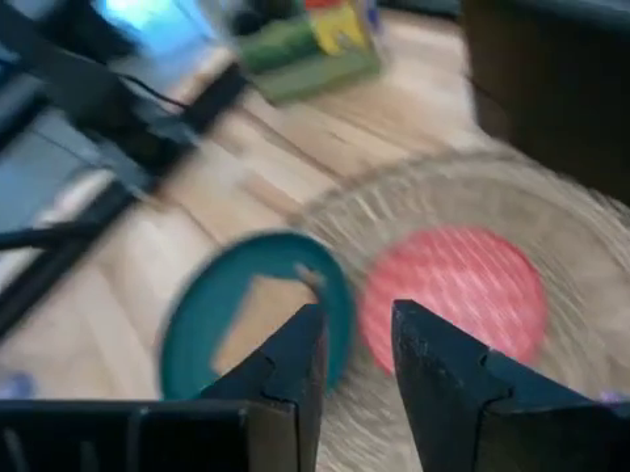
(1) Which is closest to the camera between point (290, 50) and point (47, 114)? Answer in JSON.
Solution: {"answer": "point (290, 50)"}
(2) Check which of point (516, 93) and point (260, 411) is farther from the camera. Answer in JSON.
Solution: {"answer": "point (516, 93)"}
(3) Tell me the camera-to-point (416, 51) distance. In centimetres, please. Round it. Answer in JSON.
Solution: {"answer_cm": 52}
